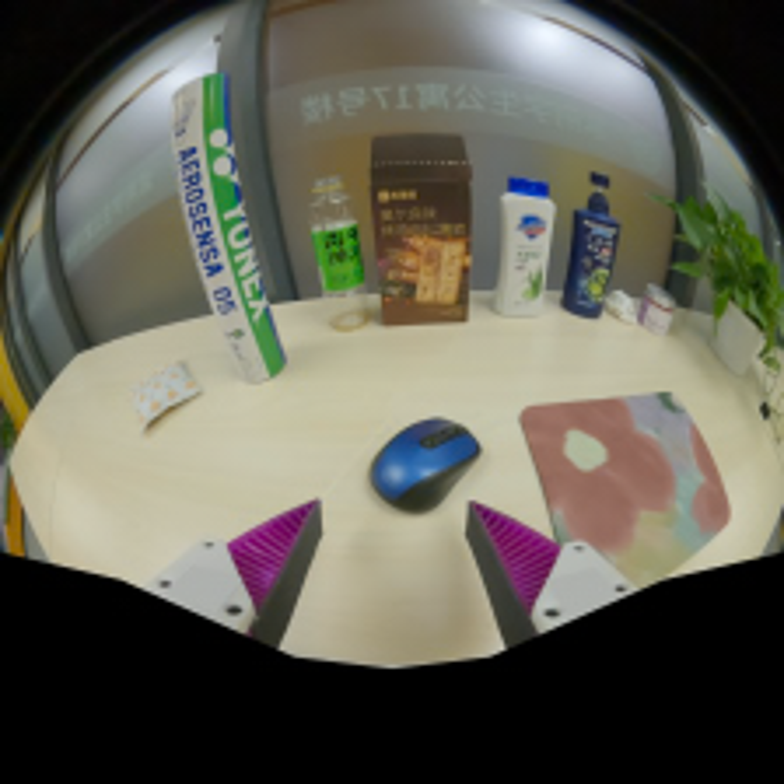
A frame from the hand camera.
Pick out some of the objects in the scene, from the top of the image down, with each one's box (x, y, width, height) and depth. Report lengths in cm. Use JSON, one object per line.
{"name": "shuttlecock tube", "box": [172, 74, 115, 311], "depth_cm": 27.4}
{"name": "brown box", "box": [371, 133, 101, 193], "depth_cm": 29.9}
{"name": "dark blue pump bottle", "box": [564, 172, 56, 146], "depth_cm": 31.8}
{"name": "clear plastic bottle", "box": [312, 175, 59, 157], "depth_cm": 32.3}
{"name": "white bottle", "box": [494, 178, 62, 137], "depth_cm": 30.5}
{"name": "blue computer mouse", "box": [371, 420, 109, 91], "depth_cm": 21.3}

